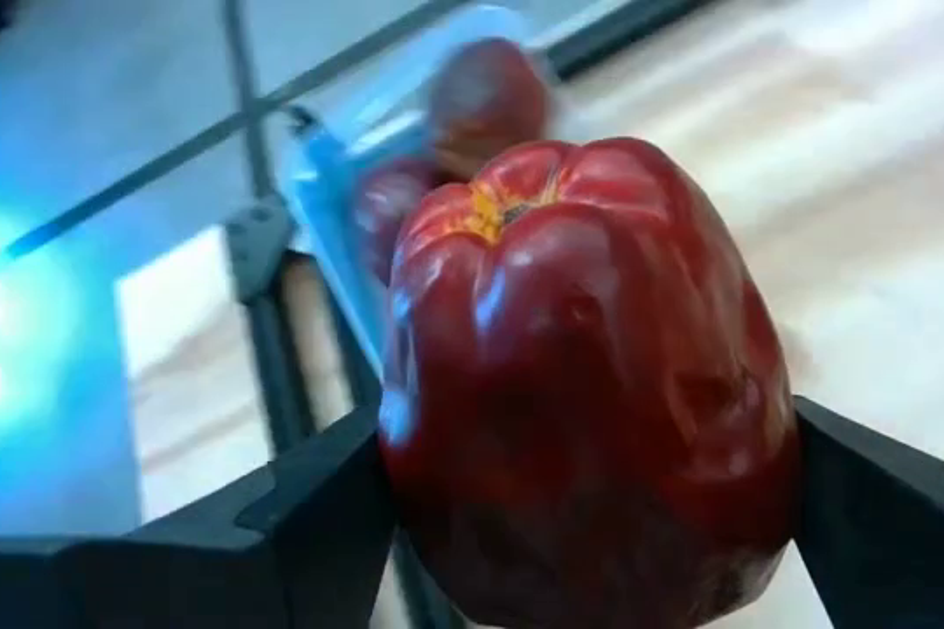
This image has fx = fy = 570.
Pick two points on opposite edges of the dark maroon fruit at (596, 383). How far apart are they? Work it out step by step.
Actual span ≈ 6.1 cm
Endpoints: (383, 383), (787, 383)
Apparent span = 787 - 383 = 404 px
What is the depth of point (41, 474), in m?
1.681
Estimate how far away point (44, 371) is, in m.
1.791
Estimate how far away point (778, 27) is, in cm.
31.2
